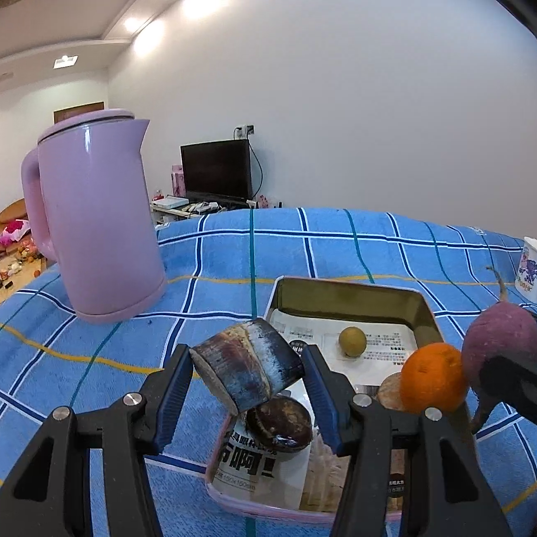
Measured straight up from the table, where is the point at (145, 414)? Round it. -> 4 inches.
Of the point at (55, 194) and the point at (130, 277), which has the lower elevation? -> The point at (130, 277).
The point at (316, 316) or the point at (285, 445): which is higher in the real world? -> The point at (285, 445).
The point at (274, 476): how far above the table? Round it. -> 0 inches.
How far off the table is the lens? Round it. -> 6 inches.
